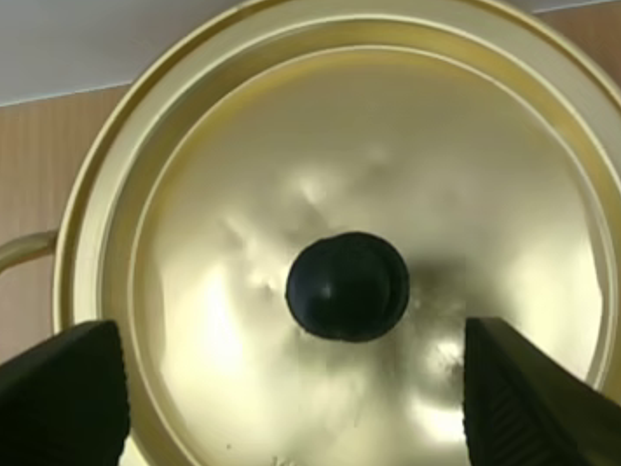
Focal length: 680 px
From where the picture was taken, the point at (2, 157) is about 0.305 metres away.
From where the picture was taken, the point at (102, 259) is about 0.204 metres away.
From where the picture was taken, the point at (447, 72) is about 0.182 metres away.
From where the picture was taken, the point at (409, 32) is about 0.180 metres away.
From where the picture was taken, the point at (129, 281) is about 0.207 metres away.
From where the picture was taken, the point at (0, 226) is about 0.304 metres away.
